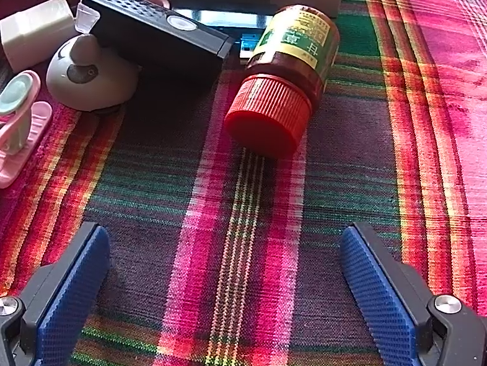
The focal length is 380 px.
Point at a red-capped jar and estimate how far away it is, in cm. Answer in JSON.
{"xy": [287, 69], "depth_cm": 13.0}
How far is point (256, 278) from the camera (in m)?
0.114
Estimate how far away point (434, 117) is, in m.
0.152
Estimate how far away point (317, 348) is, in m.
0.099
